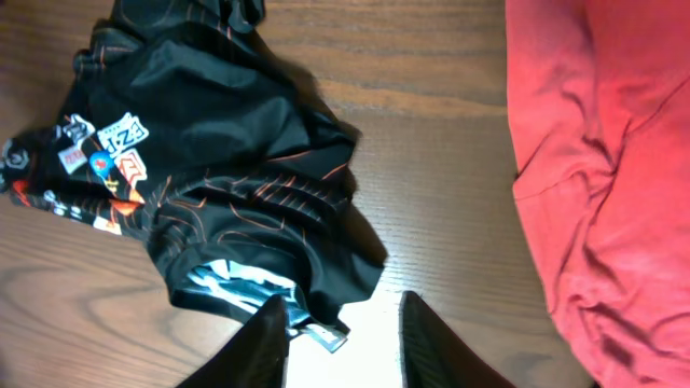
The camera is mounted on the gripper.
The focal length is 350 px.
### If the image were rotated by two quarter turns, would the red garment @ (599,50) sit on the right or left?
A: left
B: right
A

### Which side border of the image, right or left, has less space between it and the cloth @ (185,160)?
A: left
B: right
A

